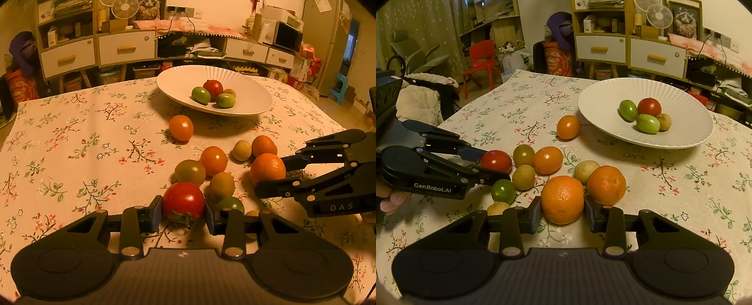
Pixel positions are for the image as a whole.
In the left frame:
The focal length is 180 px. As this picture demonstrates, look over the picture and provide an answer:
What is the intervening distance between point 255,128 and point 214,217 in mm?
205

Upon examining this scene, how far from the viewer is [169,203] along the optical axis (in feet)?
0.440

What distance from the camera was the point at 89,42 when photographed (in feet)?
2.499

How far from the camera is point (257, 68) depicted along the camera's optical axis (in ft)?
4.640

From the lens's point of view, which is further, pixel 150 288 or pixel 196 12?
pixel 196 12

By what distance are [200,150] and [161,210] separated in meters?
0.112

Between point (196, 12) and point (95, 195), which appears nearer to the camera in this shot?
point (95, 195)

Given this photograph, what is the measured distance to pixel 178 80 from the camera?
0.315 meters

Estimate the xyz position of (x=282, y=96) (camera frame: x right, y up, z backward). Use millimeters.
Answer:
(265, 172, -391)

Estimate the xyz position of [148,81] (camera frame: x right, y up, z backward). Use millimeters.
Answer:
(-76, 176, -356)

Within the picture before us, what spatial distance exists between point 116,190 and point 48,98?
1.001 ft

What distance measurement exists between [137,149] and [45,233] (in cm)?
14.8

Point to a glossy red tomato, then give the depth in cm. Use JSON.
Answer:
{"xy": [183, 199], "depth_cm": 13.2}

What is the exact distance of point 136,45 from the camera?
903 millimetres

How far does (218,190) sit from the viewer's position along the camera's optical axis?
0.162 m

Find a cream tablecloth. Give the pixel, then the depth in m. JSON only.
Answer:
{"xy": [82, 140], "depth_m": 0.215}

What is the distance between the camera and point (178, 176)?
17.5cm

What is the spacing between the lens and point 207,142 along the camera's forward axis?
23.6 cm

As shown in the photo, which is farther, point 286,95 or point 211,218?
point 286,95
